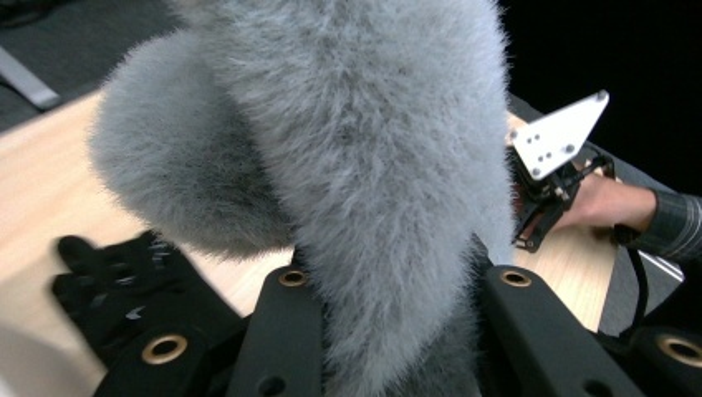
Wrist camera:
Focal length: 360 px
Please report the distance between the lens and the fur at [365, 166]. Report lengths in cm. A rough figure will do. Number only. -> 7
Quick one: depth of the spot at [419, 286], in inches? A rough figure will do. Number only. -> 3
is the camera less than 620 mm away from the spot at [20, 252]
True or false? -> true
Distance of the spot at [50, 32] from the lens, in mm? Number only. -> 1324
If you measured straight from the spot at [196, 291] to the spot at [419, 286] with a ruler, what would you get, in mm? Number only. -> 286
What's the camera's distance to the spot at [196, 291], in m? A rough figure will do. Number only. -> 0.31
